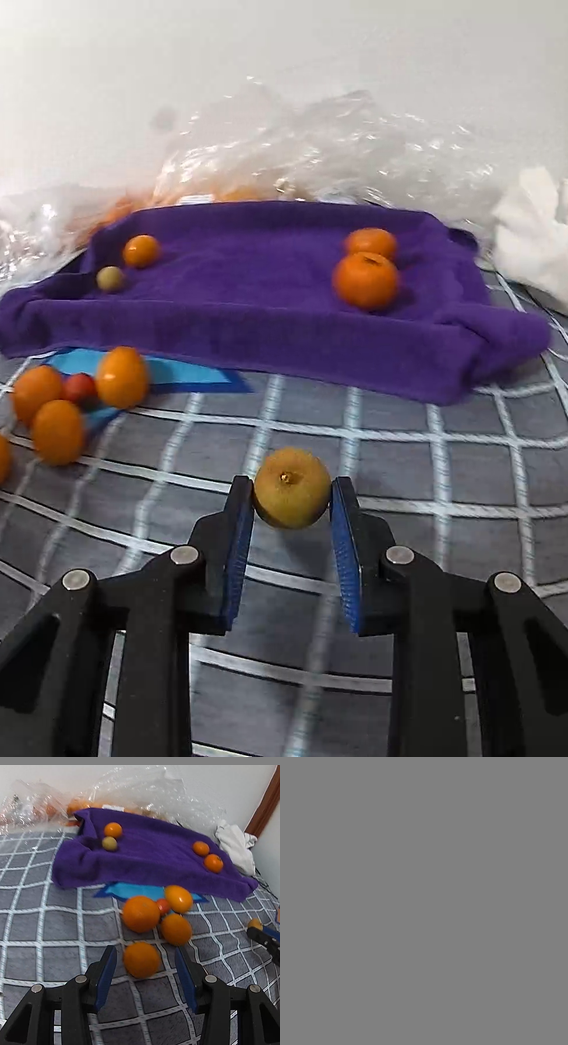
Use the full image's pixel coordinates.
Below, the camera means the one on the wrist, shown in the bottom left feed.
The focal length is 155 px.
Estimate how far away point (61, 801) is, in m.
0.250
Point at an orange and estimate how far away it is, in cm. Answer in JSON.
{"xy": [141, 959], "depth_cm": 12.2}
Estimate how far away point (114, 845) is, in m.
0.228
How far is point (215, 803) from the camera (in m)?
0.455
